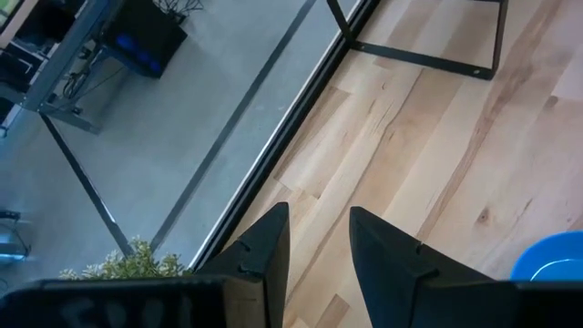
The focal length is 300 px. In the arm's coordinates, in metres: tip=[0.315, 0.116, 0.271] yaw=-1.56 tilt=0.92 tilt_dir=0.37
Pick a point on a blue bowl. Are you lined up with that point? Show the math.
Blue bowl: at (551, 261)
Spot straight below the gripper: (408, 287)
Offset right in the image: about 0.127 m
Offset up in the image: about 0.014 m
Image right, in the arm's axes = (cos(yaw), sin(yaw)) = (cos(-1.56), sin(-1.56)) = (0.011, -1.000)
Image up, in the arm's axes = (-sin(yaw), cos(yaw)) = (1.000, 0.011)
Move = offset right * image right + offset up * image up = 0.127 * (0.011, -1.000) + 0.014 * (1.000, 0.011) = (0.015, -0.127) m
Target = tip + move = (0.315, 0.116) + (0.015, -0.127) = (0.330, -0.011) m
Length of the move = sqrt(0.015^2 + (-0.127)^2) = 0.128 m
Lined up (within 0.02 m)? 0.128 >= 0.02, so no
